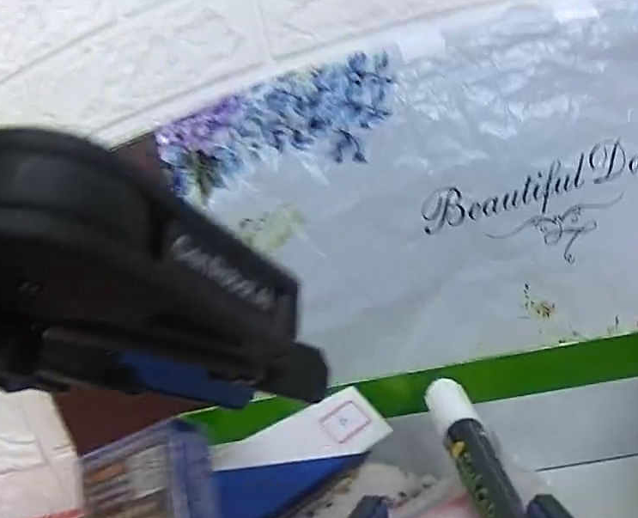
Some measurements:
Prompt: In this image, is the point at (x=227, y=127) over 100 centimetres away from the camera?
Response: No.

Prompt: Depth of the point at (x=495, y=14) from the viewer (cm)? A rough figure will do. Number only.
Response: 41

Prompt: quick q: the point at (x=612, y=70) under 20 centimetres from the cam?
Response: No.

Prompt: Range to the point at (x=430, y=379) (cm)? A rough figure will do. Number only.
Response: 30

